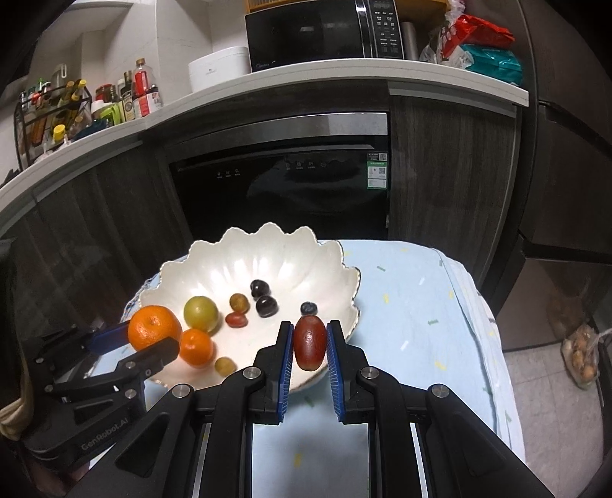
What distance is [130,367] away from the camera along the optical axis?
0.315 ft

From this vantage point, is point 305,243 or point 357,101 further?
point 357,101

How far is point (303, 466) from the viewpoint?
151mm

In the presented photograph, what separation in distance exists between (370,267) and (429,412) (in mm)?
308

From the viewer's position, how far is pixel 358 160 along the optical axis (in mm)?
462

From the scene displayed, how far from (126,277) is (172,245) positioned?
0.679 feet

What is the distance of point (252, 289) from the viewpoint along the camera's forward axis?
0.310 metres

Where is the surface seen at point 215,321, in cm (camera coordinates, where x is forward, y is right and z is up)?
(26.8, -11.7, -7.1)

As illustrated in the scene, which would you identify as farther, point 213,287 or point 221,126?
point 221,126

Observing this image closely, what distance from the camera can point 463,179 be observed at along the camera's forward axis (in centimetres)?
42.4

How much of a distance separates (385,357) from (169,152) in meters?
0.685

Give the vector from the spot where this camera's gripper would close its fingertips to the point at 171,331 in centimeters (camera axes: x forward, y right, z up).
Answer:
(2.0, -10.4, -1.3)

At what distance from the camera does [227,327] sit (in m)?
0.285

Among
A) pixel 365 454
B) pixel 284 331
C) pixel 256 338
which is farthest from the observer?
pixel 256 338

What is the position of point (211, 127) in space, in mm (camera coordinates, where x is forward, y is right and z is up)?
(459, -237, 330)

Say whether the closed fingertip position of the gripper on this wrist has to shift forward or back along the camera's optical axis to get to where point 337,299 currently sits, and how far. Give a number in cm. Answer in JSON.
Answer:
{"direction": "forward", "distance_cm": 14.2}

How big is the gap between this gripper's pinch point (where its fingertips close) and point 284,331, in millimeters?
27

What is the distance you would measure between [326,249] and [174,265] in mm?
225

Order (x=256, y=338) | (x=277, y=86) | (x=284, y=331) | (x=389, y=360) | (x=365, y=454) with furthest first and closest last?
1. (x=277, y=86)
2. (x=256, y=338)
3. (x=389, y=360)
4. (x=365, y=454)
5. (x=284, y=331)

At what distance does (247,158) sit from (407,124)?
0.367 meters

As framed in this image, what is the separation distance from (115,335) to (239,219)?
52.3cm

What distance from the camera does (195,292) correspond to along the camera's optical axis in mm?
324

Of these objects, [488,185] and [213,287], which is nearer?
[213,287]

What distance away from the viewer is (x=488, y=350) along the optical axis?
0.661ft

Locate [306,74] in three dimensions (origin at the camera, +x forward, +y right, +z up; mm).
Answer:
(336, -6, 358)

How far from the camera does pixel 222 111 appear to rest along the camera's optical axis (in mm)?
430

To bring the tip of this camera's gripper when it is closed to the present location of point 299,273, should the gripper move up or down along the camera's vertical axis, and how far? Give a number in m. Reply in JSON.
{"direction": "up", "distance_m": 0.024}
